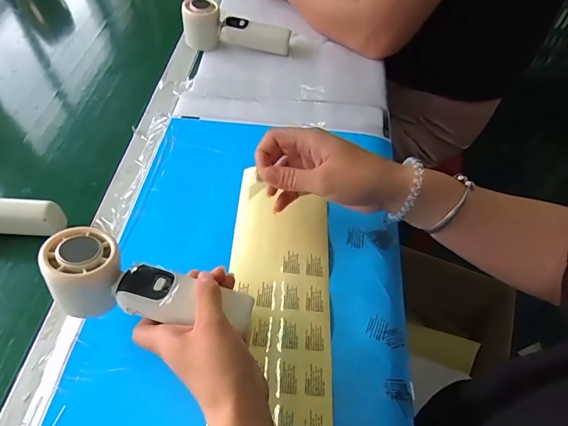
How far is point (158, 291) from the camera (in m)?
0.282
